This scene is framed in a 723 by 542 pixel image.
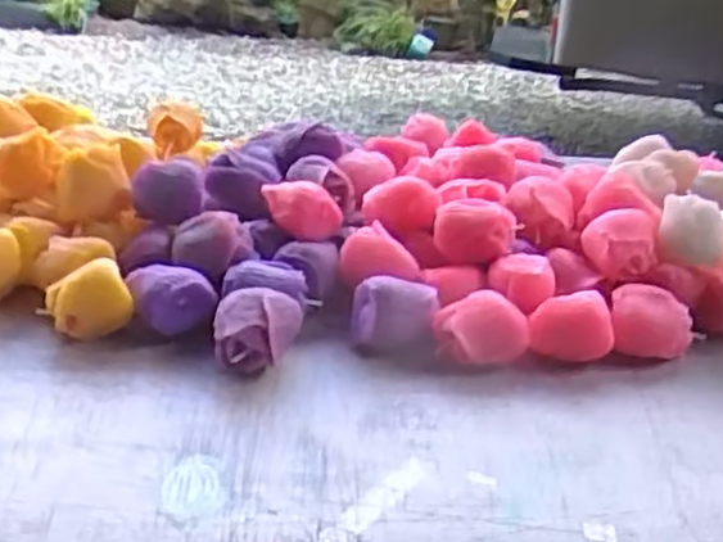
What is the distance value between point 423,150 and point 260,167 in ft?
0.401

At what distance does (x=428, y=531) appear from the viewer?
348 millimetres

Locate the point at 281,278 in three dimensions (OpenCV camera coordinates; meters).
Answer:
(-0.041, 0.004, 0.480)

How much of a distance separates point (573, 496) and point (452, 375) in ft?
0.336

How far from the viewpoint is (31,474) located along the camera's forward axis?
0.369 metres

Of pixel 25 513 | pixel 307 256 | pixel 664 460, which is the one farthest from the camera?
pixel 307 256

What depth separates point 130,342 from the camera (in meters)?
0.466

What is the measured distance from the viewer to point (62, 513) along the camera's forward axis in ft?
1.142

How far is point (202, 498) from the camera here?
14.15 inches

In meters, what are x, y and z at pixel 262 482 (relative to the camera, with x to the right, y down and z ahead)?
(-0.039, 0.083, 0.369)

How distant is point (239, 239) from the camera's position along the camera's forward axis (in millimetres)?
499

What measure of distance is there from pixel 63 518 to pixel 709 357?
1.079 ft

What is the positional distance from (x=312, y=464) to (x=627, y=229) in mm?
228

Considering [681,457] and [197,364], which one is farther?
[197,364]

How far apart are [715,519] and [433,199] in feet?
0.807

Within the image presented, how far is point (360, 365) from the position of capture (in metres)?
0.464

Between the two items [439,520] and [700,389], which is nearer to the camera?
[439,520]

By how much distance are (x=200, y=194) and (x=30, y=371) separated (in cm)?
14.1

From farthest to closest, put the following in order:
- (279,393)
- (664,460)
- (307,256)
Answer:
(307,256)
(279,393)
(664,460)

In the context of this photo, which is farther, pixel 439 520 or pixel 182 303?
pixel 182 303

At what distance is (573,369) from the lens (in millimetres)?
466

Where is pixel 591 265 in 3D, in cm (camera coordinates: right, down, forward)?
(12.7, -0.3, 51.3)

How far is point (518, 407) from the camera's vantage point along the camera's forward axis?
1.416 feet
